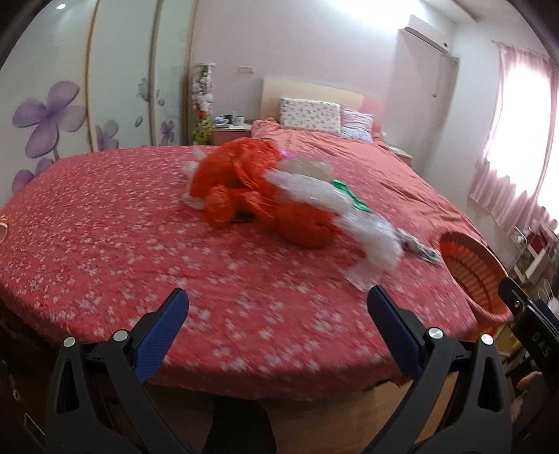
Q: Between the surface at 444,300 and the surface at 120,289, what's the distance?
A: approximately 0.40 meters
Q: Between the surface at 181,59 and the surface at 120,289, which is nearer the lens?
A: the surface at 120,289
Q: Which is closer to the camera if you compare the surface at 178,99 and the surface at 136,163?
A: the surface at 136,163
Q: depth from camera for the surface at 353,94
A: approximately 2.10 meters
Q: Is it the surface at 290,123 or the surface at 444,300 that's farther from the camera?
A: the surface at 290,123
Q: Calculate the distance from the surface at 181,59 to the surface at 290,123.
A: approximately 1.43 meters
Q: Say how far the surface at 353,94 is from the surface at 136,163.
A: approximately 2.52 meters
